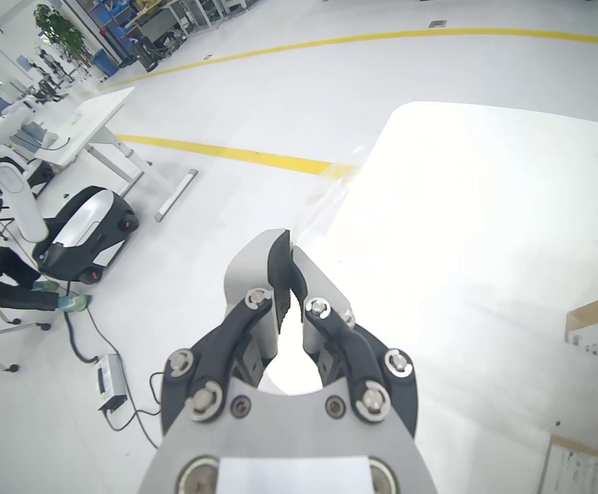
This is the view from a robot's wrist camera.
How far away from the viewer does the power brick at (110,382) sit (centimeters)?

104.2 centimeters from the camera.

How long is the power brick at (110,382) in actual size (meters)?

Approximately 0.279 meters.

